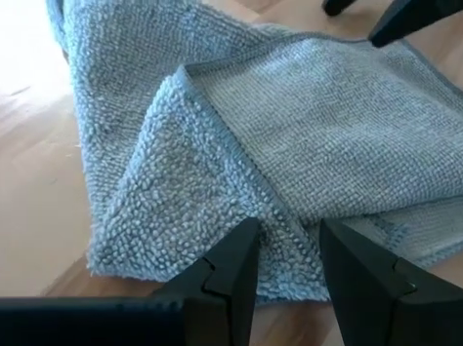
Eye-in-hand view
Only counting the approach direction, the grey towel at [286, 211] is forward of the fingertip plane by 0.5 centimetres.
